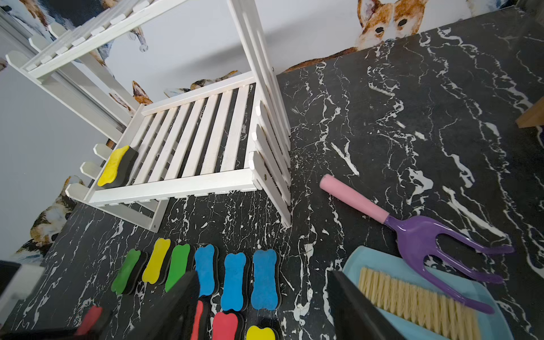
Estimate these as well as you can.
Check: the pink handle lies to the left of the end effector? True or false? False.
If the gripper were to line up with the yellow eraser at <152, 273>, would it shift left or right? Tell me briefly. left
how much do we shift the wrist sideways to center the fingers on the light-blue dustpan
A rough figure will do. Tell me briefly. Estimate: 5 inches to the right.
